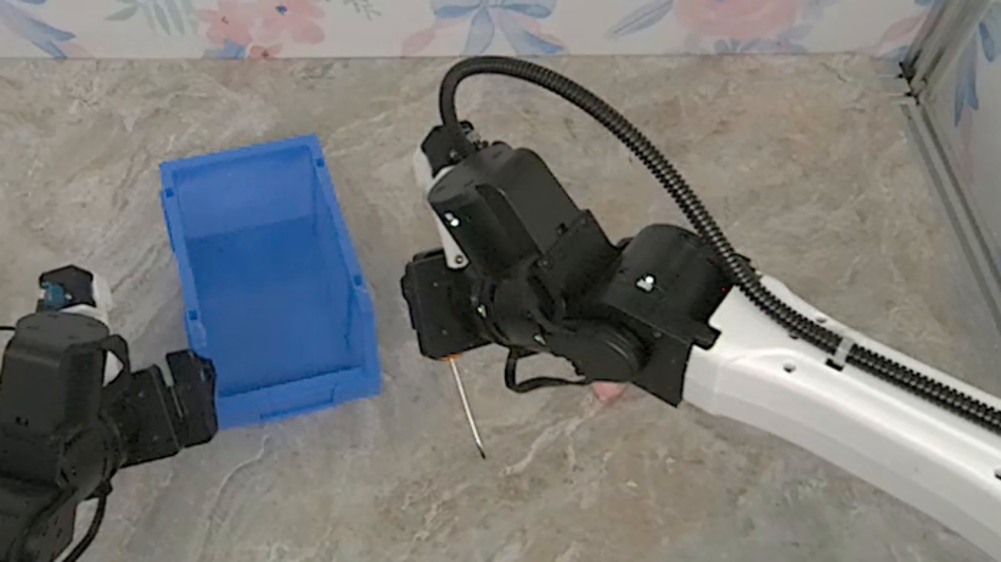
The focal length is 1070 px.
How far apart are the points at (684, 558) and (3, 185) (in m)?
0.75
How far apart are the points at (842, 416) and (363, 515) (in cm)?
50.2
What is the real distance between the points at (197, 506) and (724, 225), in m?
0.59
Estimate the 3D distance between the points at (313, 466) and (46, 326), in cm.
35.3
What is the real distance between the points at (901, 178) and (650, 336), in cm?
74.8
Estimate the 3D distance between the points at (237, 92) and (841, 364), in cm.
81.6
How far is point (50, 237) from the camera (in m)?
1.08
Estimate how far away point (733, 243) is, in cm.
107.9
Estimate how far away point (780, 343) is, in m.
0.51
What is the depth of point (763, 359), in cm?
50.6
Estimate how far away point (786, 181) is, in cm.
112.5
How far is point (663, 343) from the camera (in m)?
0.53
